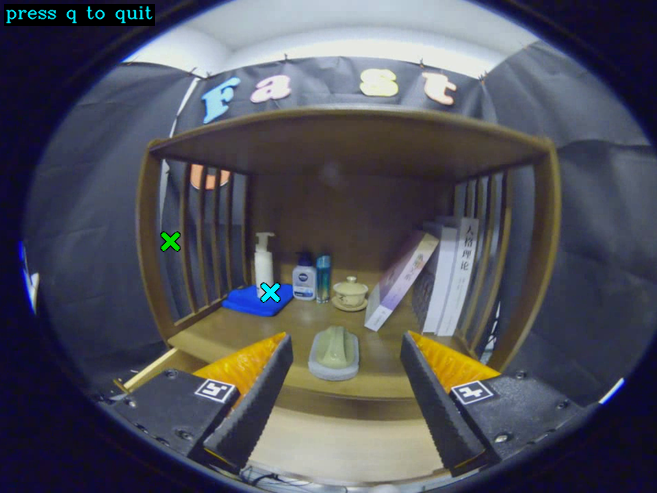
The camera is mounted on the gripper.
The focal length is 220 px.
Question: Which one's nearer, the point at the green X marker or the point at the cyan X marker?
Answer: the point at the cyan X marker

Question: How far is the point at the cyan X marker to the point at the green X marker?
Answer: 85.1 centimetres

